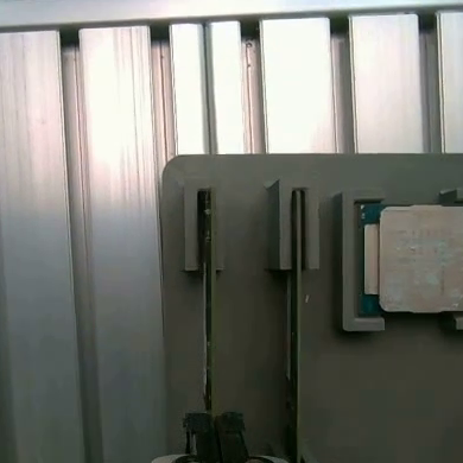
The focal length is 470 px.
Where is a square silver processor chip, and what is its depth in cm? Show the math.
Location: (431, 245)
Edge pixels: (429, 205), (429, 312)
Size in the image = 312 - 205 = 107 px
Physical size: about 4.3 cm
Depth = focal length * physical size / size in the image = 470 * 4.3 / 107 = 18.9 cm
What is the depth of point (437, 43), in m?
0.209
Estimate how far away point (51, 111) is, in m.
0.207
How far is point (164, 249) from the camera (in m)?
0.204
